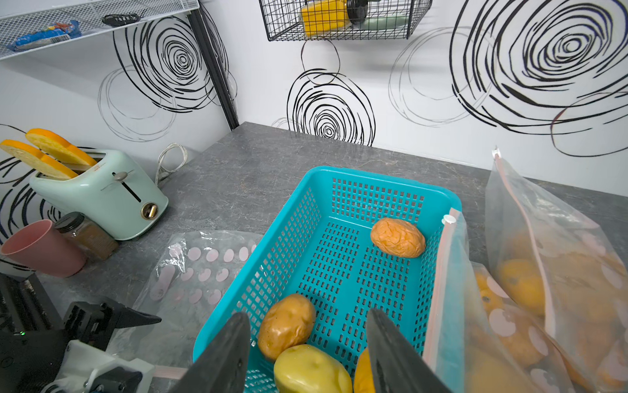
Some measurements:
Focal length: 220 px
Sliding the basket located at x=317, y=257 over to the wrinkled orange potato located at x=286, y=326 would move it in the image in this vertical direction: down.
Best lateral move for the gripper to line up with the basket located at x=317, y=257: right.
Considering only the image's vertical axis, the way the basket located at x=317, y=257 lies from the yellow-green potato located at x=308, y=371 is up.
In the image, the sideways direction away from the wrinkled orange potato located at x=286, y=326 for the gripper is right.
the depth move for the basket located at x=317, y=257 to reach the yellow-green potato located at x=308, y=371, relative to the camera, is closer
